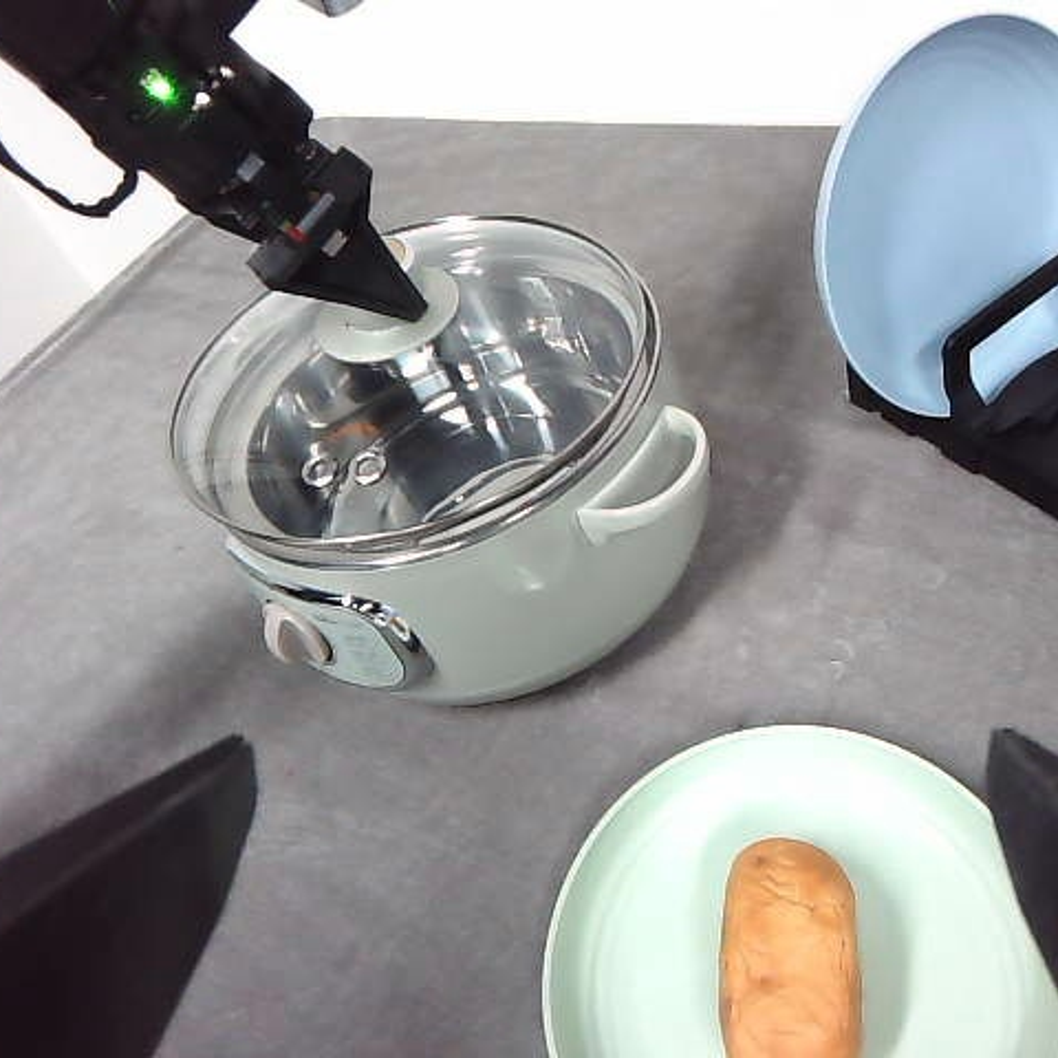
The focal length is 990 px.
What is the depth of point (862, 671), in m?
0.487
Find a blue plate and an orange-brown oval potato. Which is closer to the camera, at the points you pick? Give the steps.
Blue plate: pixel (970, 166), depth: about 53.6 cm
Orange-brown oval potato: pixel (790, 975), depth: about 35.3 cm
Depths: 35.3 < 53.6
Closer: orange-brown oval potato
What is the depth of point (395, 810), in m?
0.500
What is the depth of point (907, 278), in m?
0.540
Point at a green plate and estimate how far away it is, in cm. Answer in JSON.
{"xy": [957, 986], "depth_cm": 38.4}
